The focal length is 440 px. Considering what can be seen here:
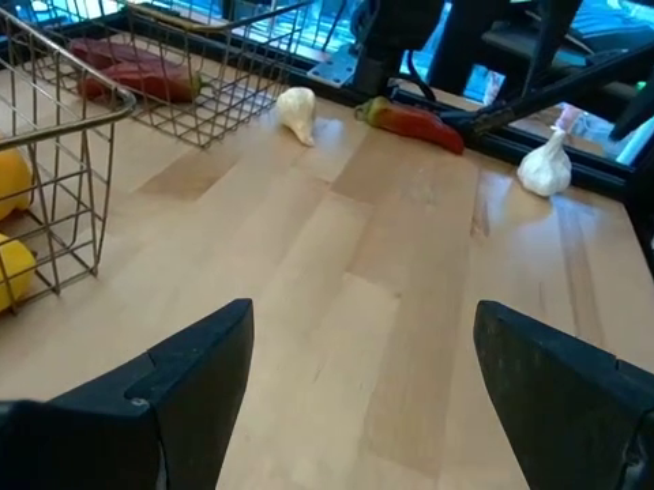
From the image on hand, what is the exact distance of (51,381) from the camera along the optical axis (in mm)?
239

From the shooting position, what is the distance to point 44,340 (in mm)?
255

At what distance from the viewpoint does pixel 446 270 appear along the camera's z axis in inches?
15.24

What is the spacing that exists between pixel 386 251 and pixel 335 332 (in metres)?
0.108

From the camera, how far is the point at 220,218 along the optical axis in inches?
14.64

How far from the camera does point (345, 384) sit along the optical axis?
279 millimetres

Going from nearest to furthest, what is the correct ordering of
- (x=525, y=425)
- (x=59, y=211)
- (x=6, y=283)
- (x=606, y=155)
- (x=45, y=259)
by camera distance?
1. (x=525, y=425)
2. (x=6, y=283)
3. (x=45, y=259)
4. (x=59, y=211)
5. (x=606, y=155)

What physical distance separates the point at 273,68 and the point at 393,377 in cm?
45.6

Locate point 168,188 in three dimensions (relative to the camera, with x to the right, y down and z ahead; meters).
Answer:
(-0.140, -0.050, 0.386)

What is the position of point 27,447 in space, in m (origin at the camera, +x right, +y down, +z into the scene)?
(-0.026, 0.018, 0.037)

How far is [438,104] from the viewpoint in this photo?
24.02 inches

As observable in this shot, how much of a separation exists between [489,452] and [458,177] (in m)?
0.330

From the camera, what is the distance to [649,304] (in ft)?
1.367

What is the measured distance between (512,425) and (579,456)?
0.066 feet

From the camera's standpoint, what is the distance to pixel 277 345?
29.0 centimetres

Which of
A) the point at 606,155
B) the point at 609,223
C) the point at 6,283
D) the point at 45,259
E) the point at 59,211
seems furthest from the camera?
the point at 606,155

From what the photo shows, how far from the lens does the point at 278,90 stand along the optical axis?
594mm

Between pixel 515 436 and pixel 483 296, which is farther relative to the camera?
pixel 483 296

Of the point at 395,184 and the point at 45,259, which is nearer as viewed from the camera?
the point at 45,259

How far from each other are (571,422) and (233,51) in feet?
2.038

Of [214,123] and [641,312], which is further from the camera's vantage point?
[214,123]

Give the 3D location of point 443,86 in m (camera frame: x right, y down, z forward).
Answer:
(0.234, -0.320, 0.892)

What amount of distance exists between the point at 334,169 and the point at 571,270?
0.838 ft
